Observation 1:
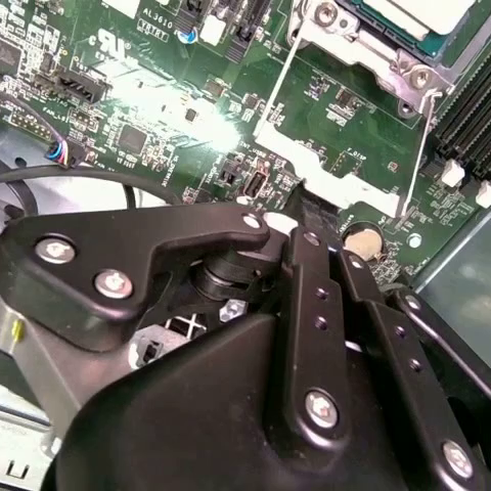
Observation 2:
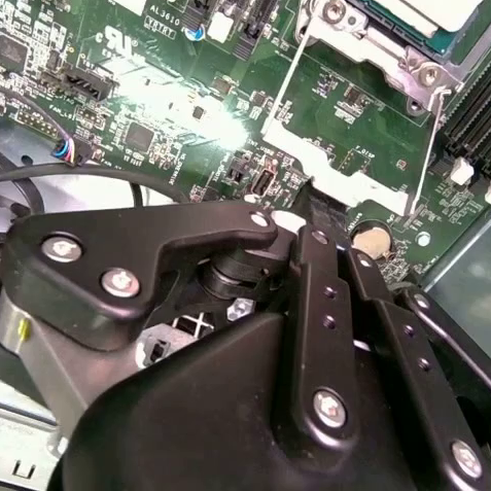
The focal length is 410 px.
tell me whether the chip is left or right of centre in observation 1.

Left.

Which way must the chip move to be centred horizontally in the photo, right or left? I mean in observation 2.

Right.

